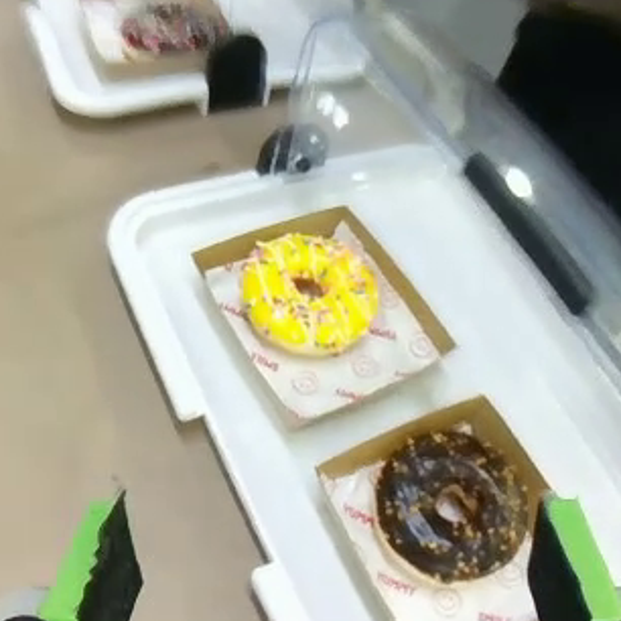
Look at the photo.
Is the chocolate donut at (449, 496) the wrong answer to 'which is more to the left in this image, the chocolate donut at (449, 496) or the yellow donut at (309, 293)?'
yes
Counting the yellow donut at (309, 293) and the chocolate donut at (449, 496), how many lie further left in the image than the chocolate donut at (449, 496): one or none?
one
To slide the brown paper box at (475, 410) toward the centre of the photo, which side of it should you push on, left or right?
right
